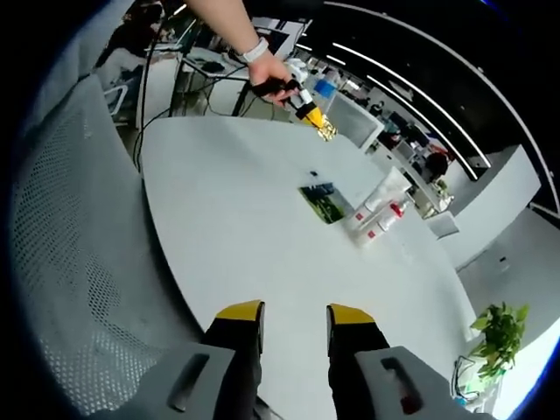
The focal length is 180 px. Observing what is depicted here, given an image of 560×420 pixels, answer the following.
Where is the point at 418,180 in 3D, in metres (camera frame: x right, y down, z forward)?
(1.892, -0.578, 2.248)

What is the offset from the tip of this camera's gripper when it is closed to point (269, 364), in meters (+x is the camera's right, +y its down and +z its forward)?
(-0.039, 0.129, 0.054)

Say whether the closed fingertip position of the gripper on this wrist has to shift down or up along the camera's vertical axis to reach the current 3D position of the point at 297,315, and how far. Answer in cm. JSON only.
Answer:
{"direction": "down", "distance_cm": 8.5}

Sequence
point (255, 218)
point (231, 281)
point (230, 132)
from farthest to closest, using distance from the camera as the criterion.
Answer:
point (230, 132), point (255, 218), point (231, 281)

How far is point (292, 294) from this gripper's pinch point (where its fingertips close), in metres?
0.151

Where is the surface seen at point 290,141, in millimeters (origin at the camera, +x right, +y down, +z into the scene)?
(-2, -274, 610)

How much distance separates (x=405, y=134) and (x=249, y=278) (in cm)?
517.1

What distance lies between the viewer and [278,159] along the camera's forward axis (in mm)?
489

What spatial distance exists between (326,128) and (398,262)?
0.424m

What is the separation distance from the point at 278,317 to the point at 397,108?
6253mm

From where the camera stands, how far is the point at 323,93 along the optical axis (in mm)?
2416

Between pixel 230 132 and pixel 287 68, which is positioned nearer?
pixel 287 68

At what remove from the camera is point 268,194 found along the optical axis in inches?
14.93

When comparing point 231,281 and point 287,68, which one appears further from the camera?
point 287,68

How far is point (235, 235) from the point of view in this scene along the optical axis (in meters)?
0.282

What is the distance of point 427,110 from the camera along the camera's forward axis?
3681 millimetres

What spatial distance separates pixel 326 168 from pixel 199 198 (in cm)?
44.1

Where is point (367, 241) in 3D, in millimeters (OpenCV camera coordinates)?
(171, 49, 394)

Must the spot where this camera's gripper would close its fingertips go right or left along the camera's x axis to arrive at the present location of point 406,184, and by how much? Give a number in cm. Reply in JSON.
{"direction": "right", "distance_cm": 24.1}

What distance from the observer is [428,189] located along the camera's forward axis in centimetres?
245.3

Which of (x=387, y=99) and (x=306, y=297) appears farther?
(x=387, y=99)

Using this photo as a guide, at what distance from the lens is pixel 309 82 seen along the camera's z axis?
2.508 metres

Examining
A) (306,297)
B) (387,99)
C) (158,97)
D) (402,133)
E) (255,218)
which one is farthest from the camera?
(387,99)

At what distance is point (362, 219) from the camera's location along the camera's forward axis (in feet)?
1.307

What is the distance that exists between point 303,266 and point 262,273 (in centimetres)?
7.8

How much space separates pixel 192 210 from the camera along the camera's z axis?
270 millimetres

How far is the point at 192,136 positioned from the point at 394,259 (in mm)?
644
